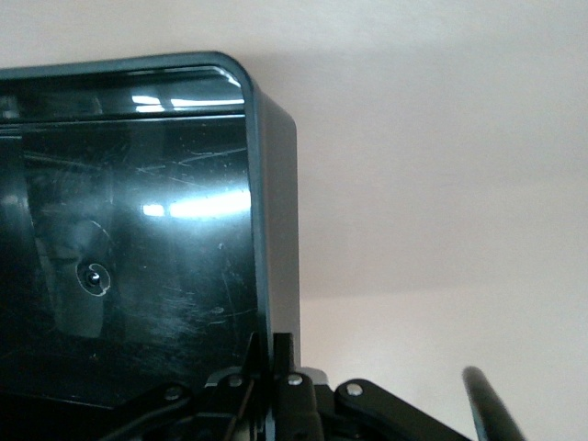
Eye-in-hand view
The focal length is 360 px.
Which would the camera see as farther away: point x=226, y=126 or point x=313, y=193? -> Point x=313, y=193
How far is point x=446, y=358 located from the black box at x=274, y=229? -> About 18.1in
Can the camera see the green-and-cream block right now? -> No
